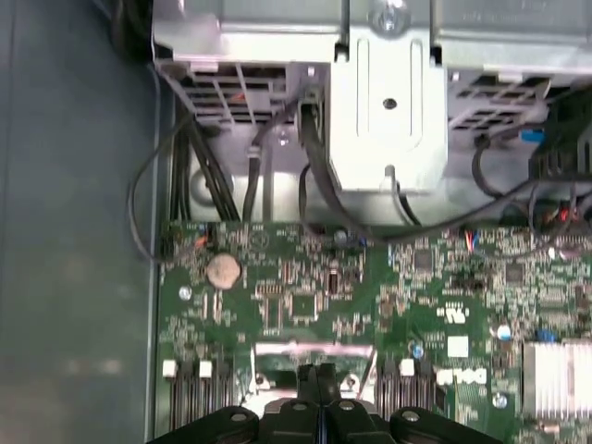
Of the surface at (27, 68) and the surface at (71, 354), which is a longer way from the camera? Answer: the surface at (71, 354)
The surface at (166, 208) — depth? Answer: 23.7 cm
Give the depth of the surface at (403, 76) relative to the camera. Answer: 14.9 cm
Distance, the surface at (403, 76) to the surface at (71, 354)? Answer: 17.0 cm
need distance the surface at (353, 178) to the surface at (83, 152) Answer: 10.9 cm
